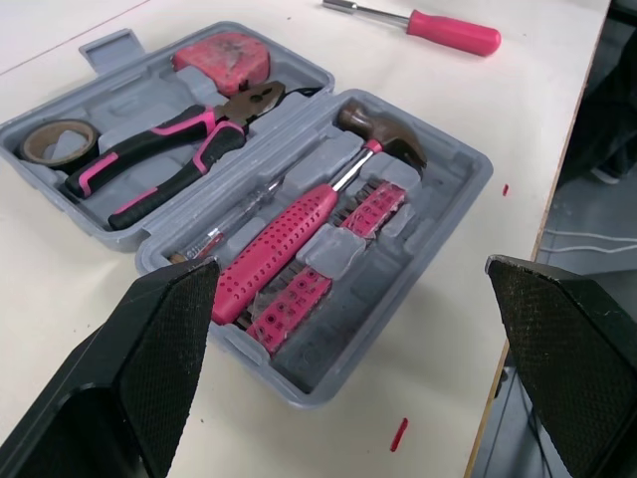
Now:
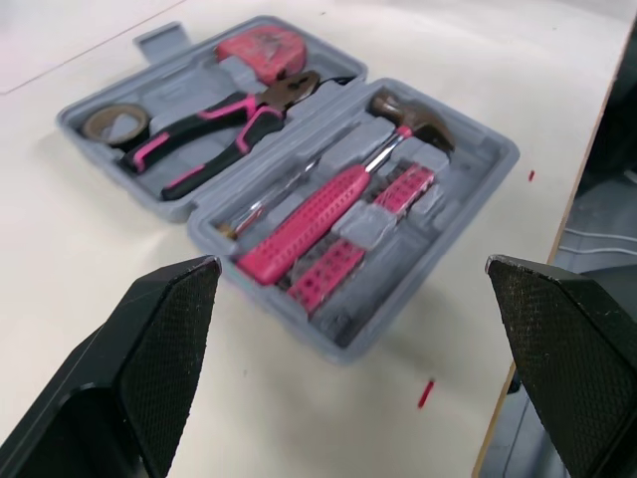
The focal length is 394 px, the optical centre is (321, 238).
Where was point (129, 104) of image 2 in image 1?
[75, 119]
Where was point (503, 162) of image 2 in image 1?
[476, 178]
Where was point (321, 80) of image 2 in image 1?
[286, 91]
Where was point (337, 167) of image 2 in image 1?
[303, 187]
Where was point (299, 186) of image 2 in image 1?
[261, 209]
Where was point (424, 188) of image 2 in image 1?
[395, 208]
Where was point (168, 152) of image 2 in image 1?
[118, 173]
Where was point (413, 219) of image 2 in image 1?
[383, 243]
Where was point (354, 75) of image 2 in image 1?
[321, 85]
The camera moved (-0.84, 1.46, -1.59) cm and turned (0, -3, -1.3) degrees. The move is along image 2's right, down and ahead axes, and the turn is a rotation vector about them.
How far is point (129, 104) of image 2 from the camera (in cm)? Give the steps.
In image 1: (75, 119)
Lens distortion: small
Without the rotation = (75, 119) rotated by (0, 3, 1.3) degrees = (105, 117)
Shift in x = 105 - 129 = -24 px
Pixels from centre = 105 - 321 = -216 px
Depth = (focal length * move right - pixels from centre * move ahead) / shift = (394 * (-0.84) - (-216) * (-1.59)) / (-24) = (-330.96 - 343.44) / (-24) = -674.4 / (-24) = 28.1 cm
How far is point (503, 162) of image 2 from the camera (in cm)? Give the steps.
In image 1: (476, 178)
Lens distortion: small
Without the rotation = (476, 178) rotated by (0, 3, 1.3) degrees = (502, 180)
Shift in y = 180 - 162 = 18 px
Pixels from centre = 180 - 238 = -58 px
Depth = (focal length * move down - pixels from centre * move ahead) / shift = (394 * 1.46 - (-58) * (-1.59)) / 18 = (575.24 - 92.22) / 18 = 483.02 / 18 = 26.8 cm
